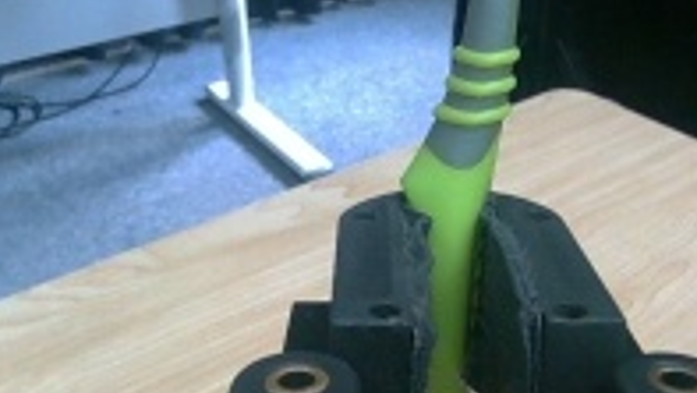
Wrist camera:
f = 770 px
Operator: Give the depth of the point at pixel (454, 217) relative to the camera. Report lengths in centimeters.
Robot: 10
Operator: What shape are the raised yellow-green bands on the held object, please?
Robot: They are shaped like rounded rings.
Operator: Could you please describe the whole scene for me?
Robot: A black gripper is holding a green and grey handle-like object with raised rings around it, above a light wood-grain tabletop. Beyond the table there is a bluish carpeted floor with a pale metal furniture leg standing on it. Some dark cables hang or lie at the upper left.
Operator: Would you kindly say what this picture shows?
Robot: It shows a black gripper grasping a slim green and grey object over a wooden-looking table in a carpeted room.
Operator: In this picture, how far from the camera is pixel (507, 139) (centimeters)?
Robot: 53
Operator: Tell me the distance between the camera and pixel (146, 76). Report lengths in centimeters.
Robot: 203
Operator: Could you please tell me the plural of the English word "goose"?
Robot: It's "geese".
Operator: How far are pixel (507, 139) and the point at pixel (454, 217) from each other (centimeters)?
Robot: 44
